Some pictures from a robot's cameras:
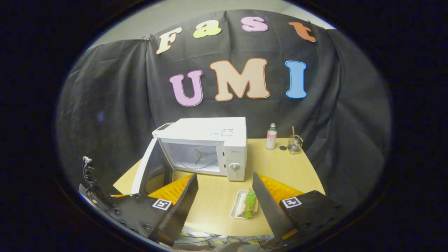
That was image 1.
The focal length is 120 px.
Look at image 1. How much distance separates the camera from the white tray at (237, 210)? 32.3 centimeters
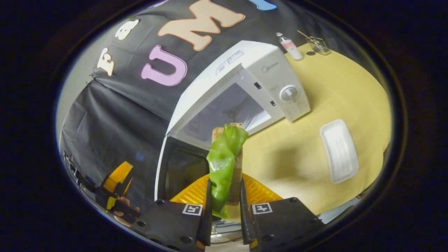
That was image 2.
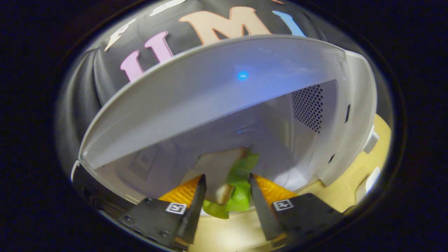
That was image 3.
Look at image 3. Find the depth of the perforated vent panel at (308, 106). 9.2 centimeters
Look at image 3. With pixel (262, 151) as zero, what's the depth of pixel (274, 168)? -4.5 centimeters
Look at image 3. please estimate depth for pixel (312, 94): 7.6 centimeters
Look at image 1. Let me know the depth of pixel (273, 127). 64.9 centimeters
